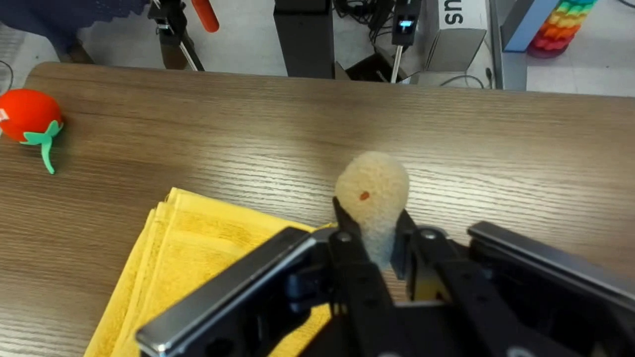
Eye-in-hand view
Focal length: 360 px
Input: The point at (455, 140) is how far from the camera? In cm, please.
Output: About 32.5 cm.
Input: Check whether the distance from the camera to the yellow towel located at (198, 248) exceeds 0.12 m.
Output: Yes.
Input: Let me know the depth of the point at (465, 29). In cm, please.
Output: About 111.8 cm.
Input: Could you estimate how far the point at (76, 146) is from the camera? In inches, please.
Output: About 14.3 in.
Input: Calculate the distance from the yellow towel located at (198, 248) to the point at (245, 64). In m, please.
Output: About 1.208 m.
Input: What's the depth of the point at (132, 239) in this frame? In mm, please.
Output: About 324 mm.
